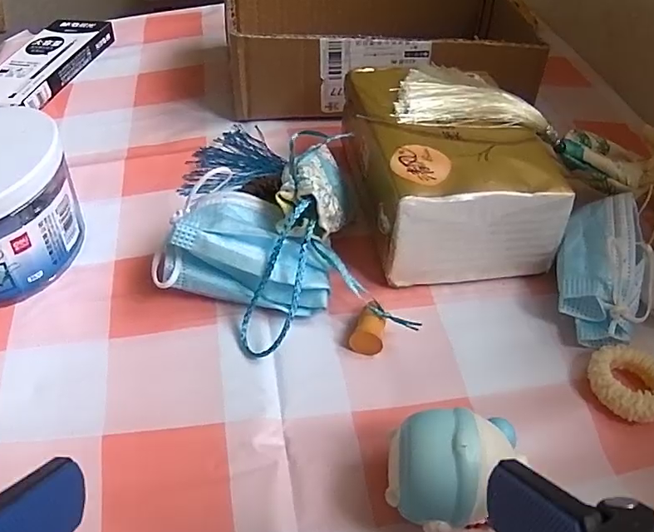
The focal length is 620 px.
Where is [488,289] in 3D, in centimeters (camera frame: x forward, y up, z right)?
(32.4, -1.2, 8.7)

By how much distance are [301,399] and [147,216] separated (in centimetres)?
15.6

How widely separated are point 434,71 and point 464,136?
2.59 inches

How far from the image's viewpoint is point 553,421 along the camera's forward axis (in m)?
0.265

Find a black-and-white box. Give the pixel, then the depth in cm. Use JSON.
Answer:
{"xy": [41, 63], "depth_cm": 46.2}

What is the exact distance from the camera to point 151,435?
25.3 cm

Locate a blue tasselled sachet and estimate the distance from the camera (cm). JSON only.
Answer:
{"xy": [316, 184], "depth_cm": 29.8}

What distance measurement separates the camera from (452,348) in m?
0.295

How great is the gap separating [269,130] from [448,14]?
0.705 feet

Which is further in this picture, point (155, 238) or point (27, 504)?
point (155, 238)

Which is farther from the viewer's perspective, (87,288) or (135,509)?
(87,288)

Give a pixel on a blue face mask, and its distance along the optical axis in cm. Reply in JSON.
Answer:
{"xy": [241, 258], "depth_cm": 28.3}

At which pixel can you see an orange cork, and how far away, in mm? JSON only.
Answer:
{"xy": [366, 333], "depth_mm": 283}

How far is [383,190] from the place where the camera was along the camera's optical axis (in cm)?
30.5

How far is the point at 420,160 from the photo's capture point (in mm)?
300

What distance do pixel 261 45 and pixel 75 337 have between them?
8.57 inches

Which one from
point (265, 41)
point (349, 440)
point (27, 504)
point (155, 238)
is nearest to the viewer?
point (27, 504)

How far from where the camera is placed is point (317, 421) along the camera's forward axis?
0.262m

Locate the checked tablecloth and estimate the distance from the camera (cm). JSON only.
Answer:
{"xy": [212, 425], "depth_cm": 25.7}

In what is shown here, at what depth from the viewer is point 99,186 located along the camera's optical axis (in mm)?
376

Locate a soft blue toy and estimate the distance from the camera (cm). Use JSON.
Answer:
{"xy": [449, 475], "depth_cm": 20.4}

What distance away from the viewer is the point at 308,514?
0.229 metres

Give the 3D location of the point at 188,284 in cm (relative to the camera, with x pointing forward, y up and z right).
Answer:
(29.6, -0.9, -6.7)
